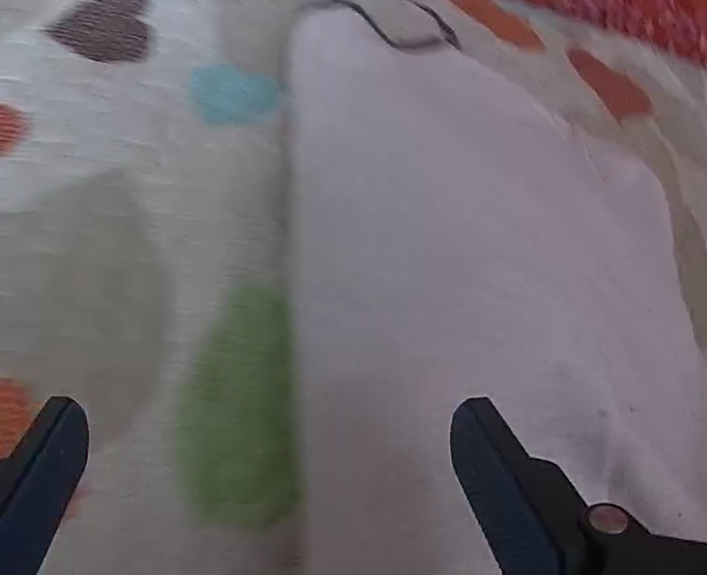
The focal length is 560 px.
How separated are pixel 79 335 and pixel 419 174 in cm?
15.0

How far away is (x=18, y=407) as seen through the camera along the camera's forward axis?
0.551 ft

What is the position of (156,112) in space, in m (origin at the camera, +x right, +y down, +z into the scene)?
(-0.100, -0.090, 0.264)

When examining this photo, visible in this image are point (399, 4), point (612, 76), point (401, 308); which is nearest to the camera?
point (401, 308)

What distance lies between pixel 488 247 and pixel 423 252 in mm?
31

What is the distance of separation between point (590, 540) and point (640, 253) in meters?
0.233

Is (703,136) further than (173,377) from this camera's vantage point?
Yes

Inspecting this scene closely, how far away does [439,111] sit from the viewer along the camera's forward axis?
0.866ft

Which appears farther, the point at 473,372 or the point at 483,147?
the point at 483,147

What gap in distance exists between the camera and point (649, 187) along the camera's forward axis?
31.8 centimetres

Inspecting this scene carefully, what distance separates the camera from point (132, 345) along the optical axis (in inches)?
7.69

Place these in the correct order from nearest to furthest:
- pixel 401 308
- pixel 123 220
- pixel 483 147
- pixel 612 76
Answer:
pixel 401 308 → pixel 123 220 → pixel 483 147 → pixel 612 76

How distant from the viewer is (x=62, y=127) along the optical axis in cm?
24.2

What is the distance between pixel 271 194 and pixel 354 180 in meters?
0.053

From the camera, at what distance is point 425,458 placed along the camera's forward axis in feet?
0.524

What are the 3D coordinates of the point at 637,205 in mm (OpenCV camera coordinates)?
(168, -44, 296)

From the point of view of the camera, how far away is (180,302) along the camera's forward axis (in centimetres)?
21.0

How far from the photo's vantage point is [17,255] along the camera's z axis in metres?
0.199

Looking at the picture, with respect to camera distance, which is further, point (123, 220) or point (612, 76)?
point (612, 76)

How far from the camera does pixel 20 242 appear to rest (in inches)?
8.00

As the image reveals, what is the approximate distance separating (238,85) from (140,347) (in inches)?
6.34

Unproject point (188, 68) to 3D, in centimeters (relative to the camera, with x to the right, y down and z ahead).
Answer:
(-9.0, -12.3, 28.6)

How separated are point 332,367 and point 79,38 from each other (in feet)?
0.833
